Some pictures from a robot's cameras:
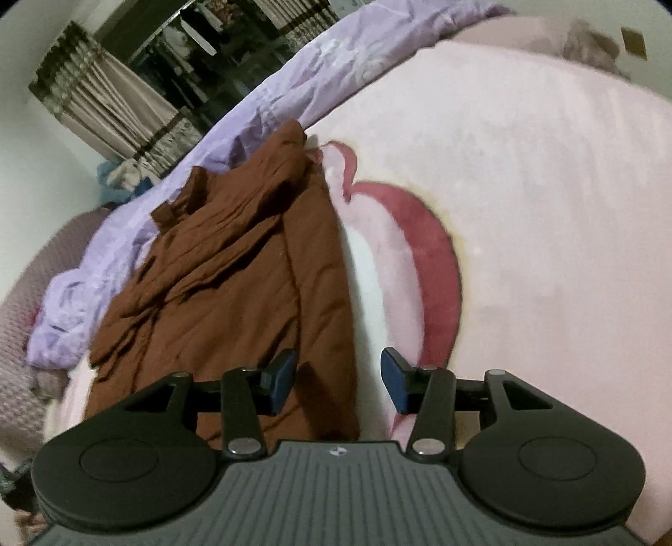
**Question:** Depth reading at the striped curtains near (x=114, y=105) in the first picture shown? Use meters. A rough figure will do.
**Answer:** I'd say 1.71 m.

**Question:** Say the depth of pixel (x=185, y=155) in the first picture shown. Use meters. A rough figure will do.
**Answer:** 2.07 m, roughly.

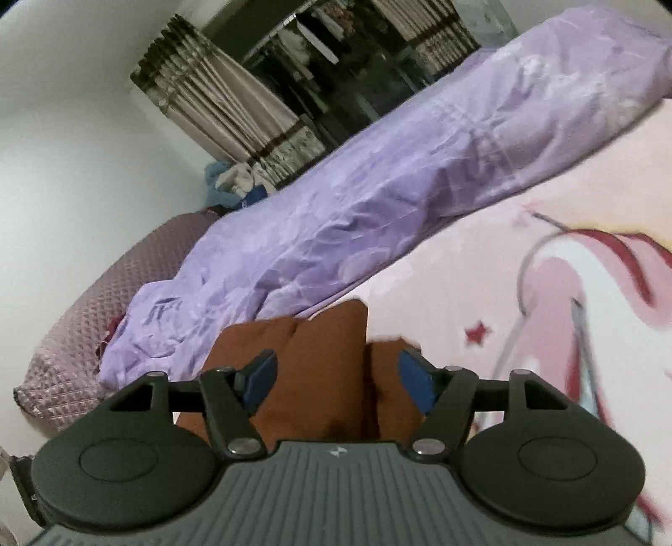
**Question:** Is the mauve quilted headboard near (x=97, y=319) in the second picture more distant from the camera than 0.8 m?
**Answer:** Yep.

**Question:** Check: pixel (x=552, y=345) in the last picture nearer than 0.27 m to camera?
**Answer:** Yep.

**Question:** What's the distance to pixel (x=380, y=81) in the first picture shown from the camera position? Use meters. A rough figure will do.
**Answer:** 0.44 m or so.

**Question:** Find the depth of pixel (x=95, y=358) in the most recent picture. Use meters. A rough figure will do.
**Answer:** 1.04 m or so.

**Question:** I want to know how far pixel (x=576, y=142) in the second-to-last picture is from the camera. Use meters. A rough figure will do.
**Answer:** It's roughly 0.15 m from the lens.

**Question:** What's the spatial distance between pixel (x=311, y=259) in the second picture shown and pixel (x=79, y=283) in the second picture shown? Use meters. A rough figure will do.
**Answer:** My estimate is 1.77 m.

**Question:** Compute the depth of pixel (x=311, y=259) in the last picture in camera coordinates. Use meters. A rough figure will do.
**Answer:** Its depth is about 0.52 m.

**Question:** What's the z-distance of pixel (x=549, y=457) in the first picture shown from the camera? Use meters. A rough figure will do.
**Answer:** I'd estimate 0.04 m.

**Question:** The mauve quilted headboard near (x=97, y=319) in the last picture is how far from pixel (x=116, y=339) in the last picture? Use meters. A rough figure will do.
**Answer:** Close to 0.38 m.

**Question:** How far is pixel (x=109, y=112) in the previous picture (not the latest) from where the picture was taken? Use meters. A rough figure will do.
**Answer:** It's 1.73 m away.

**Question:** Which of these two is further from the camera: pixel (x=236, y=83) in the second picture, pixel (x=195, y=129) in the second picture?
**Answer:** pixel (x=195, y=129) in the second picture

